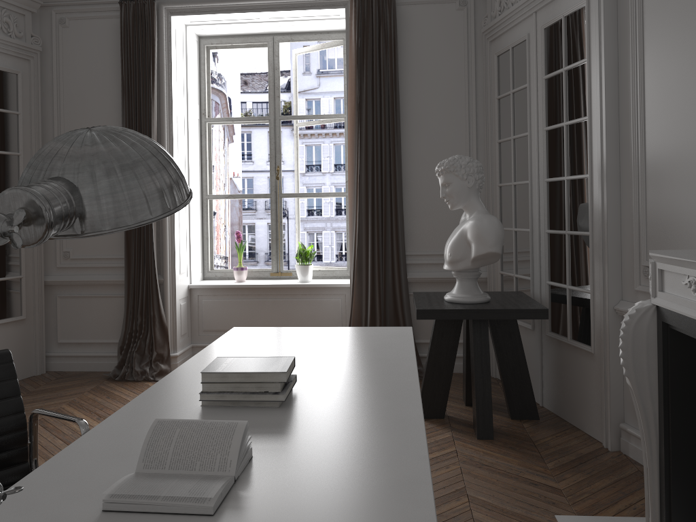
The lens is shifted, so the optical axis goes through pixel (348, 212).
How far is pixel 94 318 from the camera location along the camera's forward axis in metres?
5.14

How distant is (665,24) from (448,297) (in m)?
1.89

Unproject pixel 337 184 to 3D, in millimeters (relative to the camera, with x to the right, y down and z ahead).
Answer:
(-150, -393, 8537)

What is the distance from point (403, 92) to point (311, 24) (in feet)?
3.85

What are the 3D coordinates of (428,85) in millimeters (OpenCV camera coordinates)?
(658, -1037, 4911)

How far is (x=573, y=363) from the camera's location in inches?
143

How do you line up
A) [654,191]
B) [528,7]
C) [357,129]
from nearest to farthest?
1. [654,191]
2. [528,7]
3. [357,129]

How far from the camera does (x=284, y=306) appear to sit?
5362mm

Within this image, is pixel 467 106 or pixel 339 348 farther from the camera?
pixel 467 106

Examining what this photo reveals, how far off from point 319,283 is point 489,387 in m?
2.12

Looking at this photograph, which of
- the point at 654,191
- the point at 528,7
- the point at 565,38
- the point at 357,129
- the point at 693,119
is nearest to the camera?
the point at 693,119

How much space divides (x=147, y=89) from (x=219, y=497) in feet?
14.4

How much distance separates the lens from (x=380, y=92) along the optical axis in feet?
16.0

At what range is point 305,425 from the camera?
5.33ft

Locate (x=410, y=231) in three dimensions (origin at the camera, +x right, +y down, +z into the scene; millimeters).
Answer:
(510, 157, 4924)

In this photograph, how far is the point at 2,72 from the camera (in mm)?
4769

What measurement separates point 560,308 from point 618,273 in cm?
60

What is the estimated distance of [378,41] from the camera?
4.86m

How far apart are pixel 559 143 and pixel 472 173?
587 millimetres

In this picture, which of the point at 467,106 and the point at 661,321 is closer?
the point at 661,321

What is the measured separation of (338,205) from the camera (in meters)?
8.54

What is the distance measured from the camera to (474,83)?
4.86m

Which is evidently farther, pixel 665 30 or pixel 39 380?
pixel 39 380
